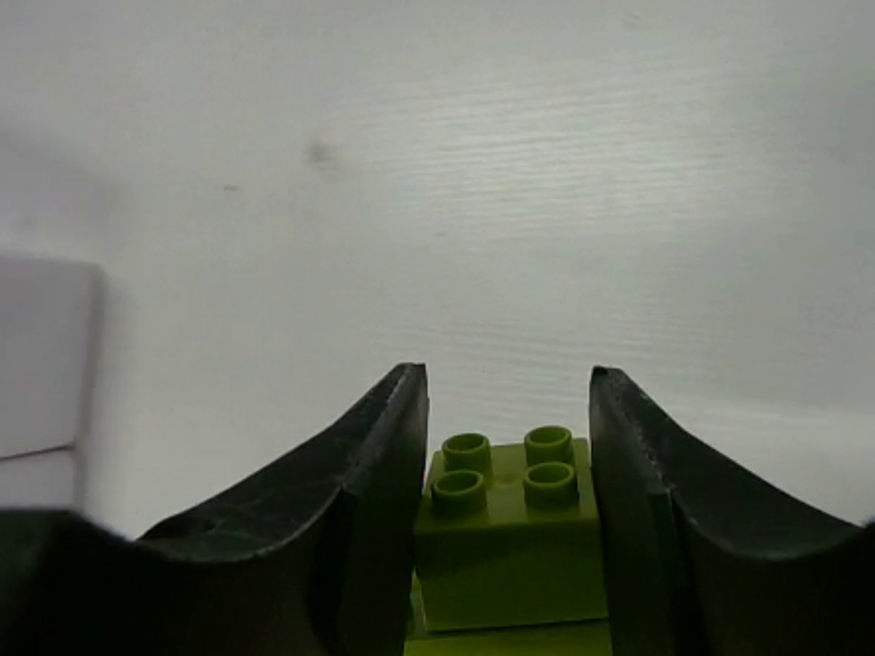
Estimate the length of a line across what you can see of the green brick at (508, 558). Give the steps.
Real span ≈ 3.3 cm
Endpoints: (499, 445), (514, 626)
Span in pixels = √((514 - 499)² + (626 - 445)²) = 182 px
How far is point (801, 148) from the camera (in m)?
0.252
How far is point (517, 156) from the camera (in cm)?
29.3
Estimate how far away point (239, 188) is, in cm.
34.8
